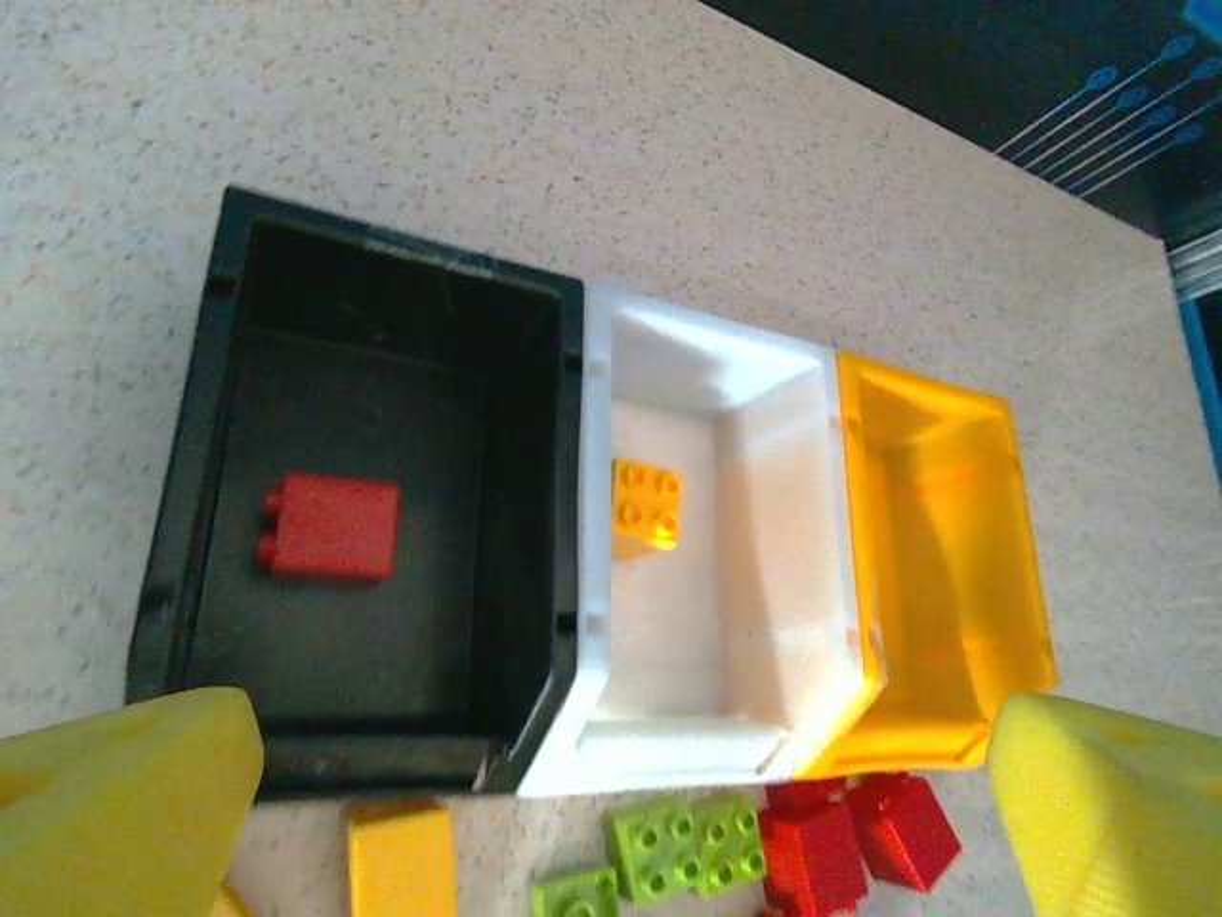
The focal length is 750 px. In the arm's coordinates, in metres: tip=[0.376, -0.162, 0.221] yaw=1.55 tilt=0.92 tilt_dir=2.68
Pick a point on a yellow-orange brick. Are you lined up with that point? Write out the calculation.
Yellow-orange brick: pixel (648, 507)
Going straight down, the gripper lands at: (337, 716)
Gap right in the picture: about 0.104 m
Gap up in the picture: about 0.082 m
Picture right, in the arm's axes = (cos(yaw), sin(yaw)) = (cos(1.55), sin(1.55)) = (0.021, 1.000)
Picture up, in the arm's axes = (-sin(yaw), cos(yaw)) = (-1.000, 0.021)
Move = gap right * picture right + gap up * picture up = 0.104 * (0.021, 1.000) + 0.082 * (-1.000, 0.021) = (-0.080, 0.106) m
Goal = tip + move = (0.376, -0.162) + (-0.080, 0.106) = (0.296, -0.056) m
Distance to move = sqrt((-0.080)^2 + 0.106^2) = 0.133 m
Lined up (within 0.02 m)? 0.133 >= 0.02, so no
